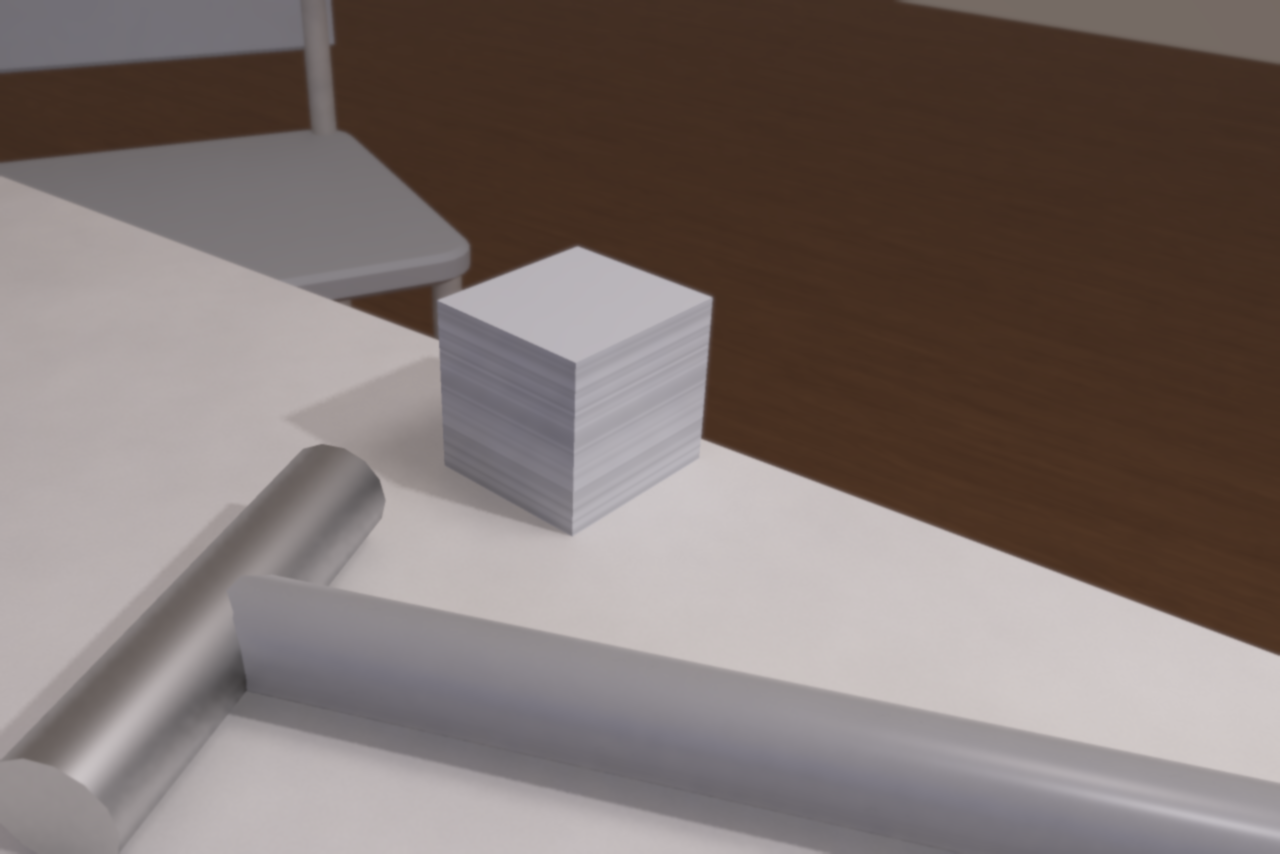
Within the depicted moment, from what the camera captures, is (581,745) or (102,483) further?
(102,483)

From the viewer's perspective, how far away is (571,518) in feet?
1.031

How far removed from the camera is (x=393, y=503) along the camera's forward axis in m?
0.327

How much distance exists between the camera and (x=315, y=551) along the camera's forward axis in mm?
274

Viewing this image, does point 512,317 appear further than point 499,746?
Yes

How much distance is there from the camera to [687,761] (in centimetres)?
22.9

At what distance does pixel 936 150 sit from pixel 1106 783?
2.941 metres

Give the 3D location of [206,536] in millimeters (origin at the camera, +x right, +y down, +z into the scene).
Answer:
(-111, 28, 310)

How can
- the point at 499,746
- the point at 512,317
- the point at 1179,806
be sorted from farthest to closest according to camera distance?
the point at 512,317, the point at 499,746, the point at 1179,806

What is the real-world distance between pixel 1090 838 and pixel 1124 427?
1.741 meters

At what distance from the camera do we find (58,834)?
0.713 feet

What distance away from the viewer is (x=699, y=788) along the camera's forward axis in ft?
0.763

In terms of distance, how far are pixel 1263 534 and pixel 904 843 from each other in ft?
5.138

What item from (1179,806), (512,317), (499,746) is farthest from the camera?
(512,317)

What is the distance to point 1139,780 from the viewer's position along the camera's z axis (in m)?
0.217

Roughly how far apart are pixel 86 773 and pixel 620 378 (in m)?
0.152

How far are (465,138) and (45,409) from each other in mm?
2642

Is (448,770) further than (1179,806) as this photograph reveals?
Yes

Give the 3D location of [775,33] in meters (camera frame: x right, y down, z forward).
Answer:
(0.451, -1.309, 4.024)

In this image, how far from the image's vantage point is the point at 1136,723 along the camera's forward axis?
26.6 centimetres

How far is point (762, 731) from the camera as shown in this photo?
22.7 centimetres

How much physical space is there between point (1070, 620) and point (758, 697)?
0.345 ft

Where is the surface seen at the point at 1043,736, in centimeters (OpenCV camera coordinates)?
(7.6, 5.8, 22.8)
